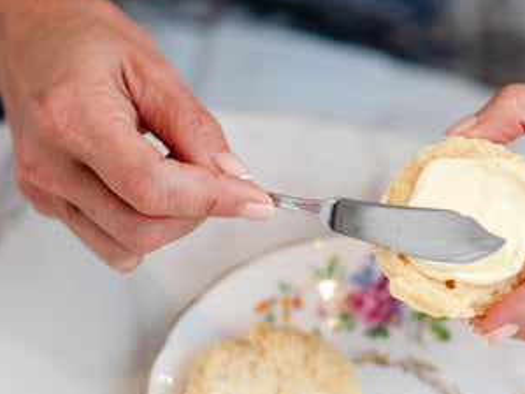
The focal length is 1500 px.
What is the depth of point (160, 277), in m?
0.64
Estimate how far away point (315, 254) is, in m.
0.63
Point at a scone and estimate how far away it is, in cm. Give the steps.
Pixel: (489, 204)
Edge pixels: (425, 312), (515, 153)
Span in the image = sqrt((515 - 425)^2 + (312 - 153)^2) = 183 px
Physical span: about 6.4 cm
Depth = focal length * physical span / span in the image = 1500 * 6.4 / 183 = 52.5 cm
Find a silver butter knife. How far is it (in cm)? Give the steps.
Pixel: (399, 227)
Edge pixels: (269, 196), (499, 247)
Span in the image = sqrt((499 - 269)^2 + (247 - 196)^2) = 236 px
Physical span: about 8.1 cm
Depth = focal length * physical span / span in the image = 1500 * 8.1 / 236 = 51.5 cm
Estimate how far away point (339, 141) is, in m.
0.69
